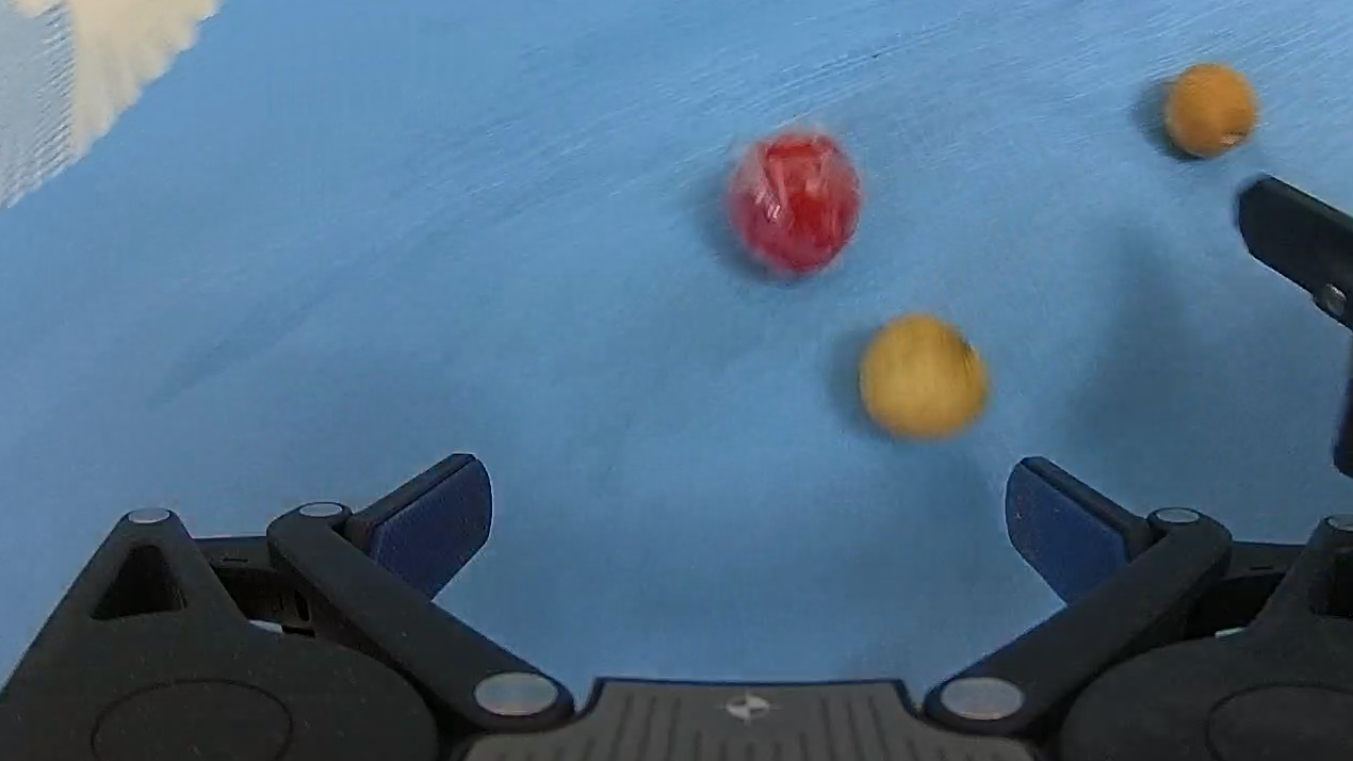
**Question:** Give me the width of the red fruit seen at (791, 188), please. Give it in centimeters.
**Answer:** 2.8

